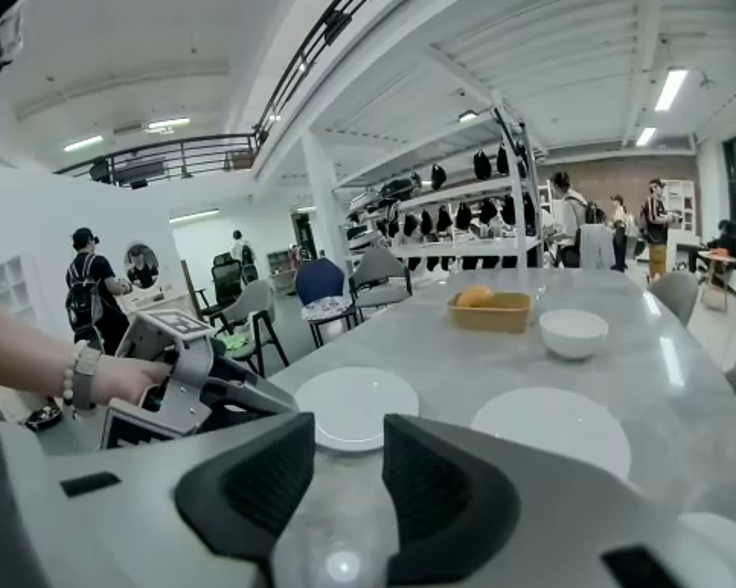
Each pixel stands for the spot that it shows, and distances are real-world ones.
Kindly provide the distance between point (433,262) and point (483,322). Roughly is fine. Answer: 212 cm
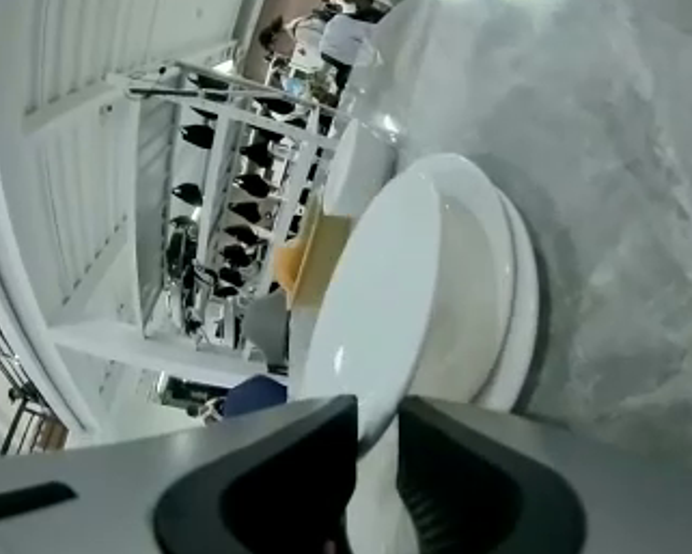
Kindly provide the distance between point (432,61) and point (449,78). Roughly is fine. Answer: 6 cm
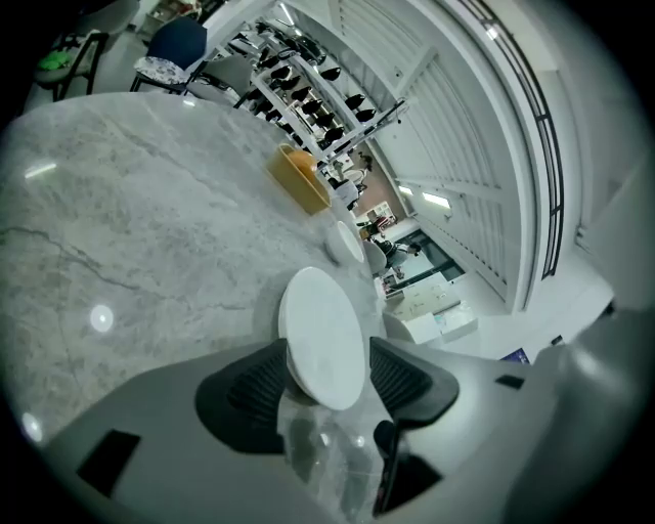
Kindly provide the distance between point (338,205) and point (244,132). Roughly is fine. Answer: 50 cm
